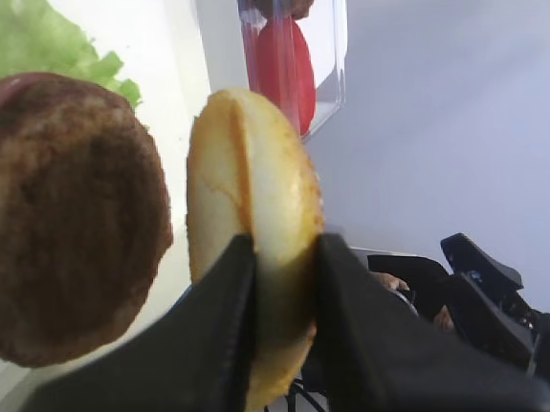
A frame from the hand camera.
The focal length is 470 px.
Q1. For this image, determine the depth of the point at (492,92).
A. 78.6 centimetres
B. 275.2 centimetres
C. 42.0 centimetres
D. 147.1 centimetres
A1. D

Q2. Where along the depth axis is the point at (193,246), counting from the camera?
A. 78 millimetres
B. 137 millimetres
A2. B

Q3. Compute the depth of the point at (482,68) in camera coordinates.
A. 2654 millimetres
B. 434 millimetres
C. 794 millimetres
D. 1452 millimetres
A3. D

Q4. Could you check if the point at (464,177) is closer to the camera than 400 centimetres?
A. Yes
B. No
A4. A

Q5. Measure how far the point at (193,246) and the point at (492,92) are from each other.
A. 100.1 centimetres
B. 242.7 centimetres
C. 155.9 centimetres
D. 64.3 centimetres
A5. C

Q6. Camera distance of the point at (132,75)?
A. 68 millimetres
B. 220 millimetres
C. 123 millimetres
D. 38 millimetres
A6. B

